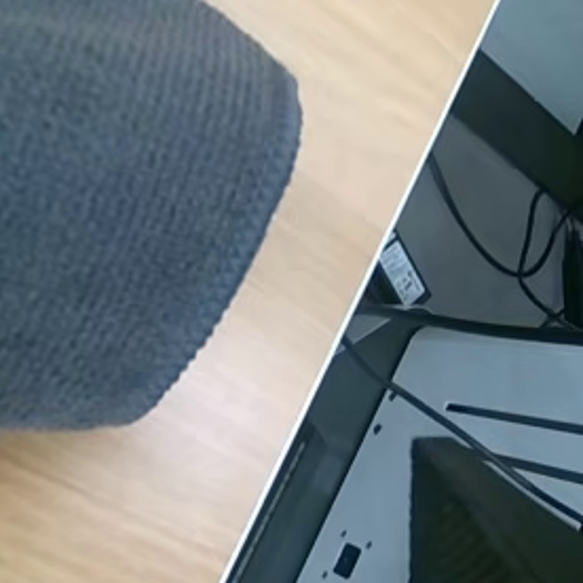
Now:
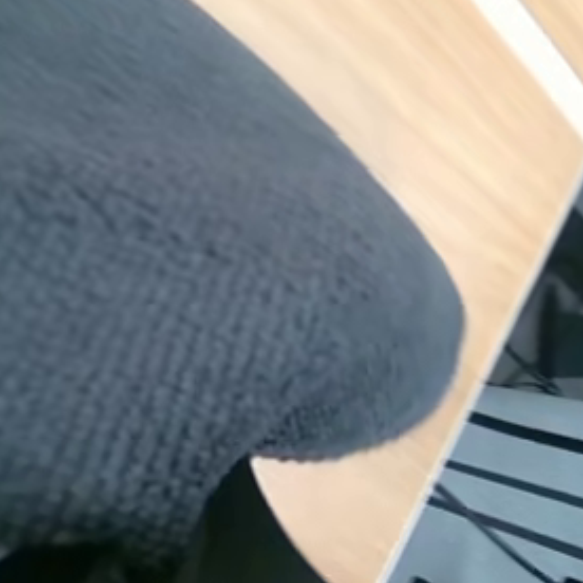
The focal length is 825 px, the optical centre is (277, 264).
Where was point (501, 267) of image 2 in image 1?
[398, 119]
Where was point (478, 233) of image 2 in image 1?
[368, 83]
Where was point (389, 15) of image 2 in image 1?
out of view
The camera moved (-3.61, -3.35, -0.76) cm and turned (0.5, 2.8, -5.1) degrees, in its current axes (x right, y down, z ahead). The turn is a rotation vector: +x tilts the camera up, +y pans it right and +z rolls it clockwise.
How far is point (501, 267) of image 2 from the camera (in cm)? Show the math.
In image 1: (398, 119)
Lens distortion: small
With the camera's turn undone = (398, 119) rotated by (-0.5, -2.8, 5.1) degrees = (369, 137)
Parallax in x = 369 − 501 = -132 px
Pixels from centre = 369 − 277 = 92 px
Depth = (focal length × move right − pixels from centre × move ahead) / parallax = (825 × (-3.61) − 92 × (-0.76)) / (-132) = (-2978.25 − (-69.92)) / (-132) = -2908.33 / (-132) = 22.0 cm
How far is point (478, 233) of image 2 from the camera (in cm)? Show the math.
In image 1: (368, 83)
Lens distortion: small
With the camera's turn undone = (368, 83) rotated by (-0.5, -2.8, 5.1) degrees = (343, 98)
Parallax in x = 343 − 478 = -135 px
Pixels from centre = 343 − 277 = 66 px
Depth = (focal length × move right − pixels from centre × move ahead) / parallax = (825 × (-3.61) − 66 × (-0.76)) / (-135) = (-2978.25 − (-50.16)) / (-135) = -2928.09 / (-135) = 21.7 cm
